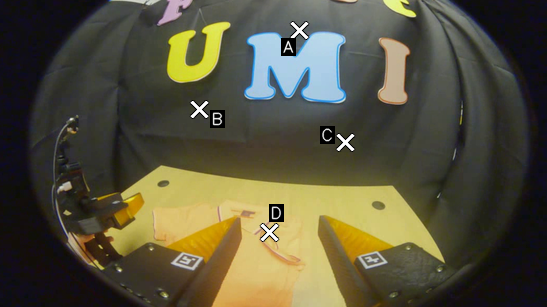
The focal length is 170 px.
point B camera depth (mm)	598
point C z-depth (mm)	556
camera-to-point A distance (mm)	440
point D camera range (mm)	402
